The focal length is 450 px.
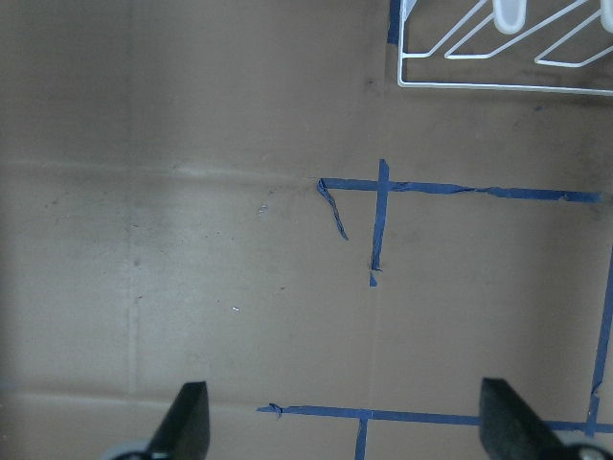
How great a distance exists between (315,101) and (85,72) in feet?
0.745

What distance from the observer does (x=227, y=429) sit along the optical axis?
0.478m

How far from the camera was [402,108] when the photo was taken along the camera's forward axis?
43.3cm

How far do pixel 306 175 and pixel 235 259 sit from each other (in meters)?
0.111

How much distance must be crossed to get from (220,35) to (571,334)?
1.516 ft

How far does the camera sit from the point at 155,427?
480mm

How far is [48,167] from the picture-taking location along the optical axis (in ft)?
1.470

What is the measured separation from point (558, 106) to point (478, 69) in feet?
0.284

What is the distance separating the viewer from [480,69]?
0.426m

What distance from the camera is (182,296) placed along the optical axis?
0.461 meters

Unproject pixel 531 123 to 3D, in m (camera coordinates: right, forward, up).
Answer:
(0.216, 0.432, 0.104)

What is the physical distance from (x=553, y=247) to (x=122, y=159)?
0.441m

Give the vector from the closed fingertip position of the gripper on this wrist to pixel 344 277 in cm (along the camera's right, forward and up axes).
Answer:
(2.5, 29.5, 0.9)

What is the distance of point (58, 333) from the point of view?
470mm

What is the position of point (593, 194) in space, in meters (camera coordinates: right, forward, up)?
(0.282, 0.439, 0.036)

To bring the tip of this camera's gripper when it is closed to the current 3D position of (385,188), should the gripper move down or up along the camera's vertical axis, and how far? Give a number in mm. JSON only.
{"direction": "up", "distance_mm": 99}

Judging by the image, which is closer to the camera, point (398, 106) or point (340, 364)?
point (398, 106)

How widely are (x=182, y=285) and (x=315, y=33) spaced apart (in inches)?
11.13

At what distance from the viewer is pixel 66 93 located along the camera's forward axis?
0.438 metres

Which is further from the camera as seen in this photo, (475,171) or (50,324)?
(50,324)

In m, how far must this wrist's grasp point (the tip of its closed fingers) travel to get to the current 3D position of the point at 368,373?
0.324

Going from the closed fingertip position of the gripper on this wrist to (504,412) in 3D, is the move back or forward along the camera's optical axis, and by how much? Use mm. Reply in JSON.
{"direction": "back", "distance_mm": 33}

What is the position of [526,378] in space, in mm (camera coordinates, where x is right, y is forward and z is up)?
(227, 464, -154)

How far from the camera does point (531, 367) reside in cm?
46.2
